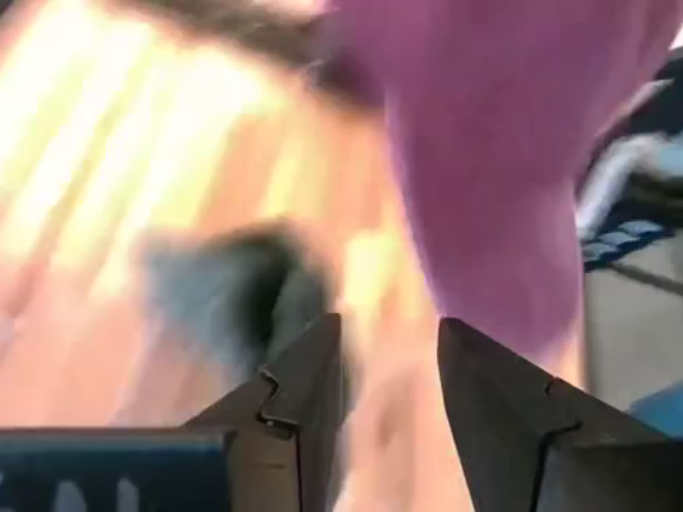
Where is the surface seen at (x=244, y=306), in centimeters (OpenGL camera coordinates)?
(-5.5, -2.9, -26.4)

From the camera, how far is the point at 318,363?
7.8cm

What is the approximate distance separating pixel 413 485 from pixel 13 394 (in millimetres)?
351

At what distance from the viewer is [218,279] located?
0.270m

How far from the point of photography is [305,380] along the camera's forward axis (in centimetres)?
7.1

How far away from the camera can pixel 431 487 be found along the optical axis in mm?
443

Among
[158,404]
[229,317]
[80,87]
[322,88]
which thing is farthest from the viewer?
[322,88]

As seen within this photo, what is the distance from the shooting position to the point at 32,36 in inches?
19.88

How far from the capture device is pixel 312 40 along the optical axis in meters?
0.616

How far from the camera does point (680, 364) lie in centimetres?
196.4

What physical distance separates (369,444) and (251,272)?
0.257m

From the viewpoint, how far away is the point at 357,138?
0.604m

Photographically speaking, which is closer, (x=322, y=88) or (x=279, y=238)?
(x=279, y=238)

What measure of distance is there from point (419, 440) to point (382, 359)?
8.8cm

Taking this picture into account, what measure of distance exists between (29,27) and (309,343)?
1.959 ft

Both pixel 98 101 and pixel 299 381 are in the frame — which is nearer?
pixel 299 381

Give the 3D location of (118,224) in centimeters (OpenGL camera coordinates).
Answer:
(-21.4, 3.1, -45.0)

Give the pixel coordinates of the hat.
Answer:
(512, 144)
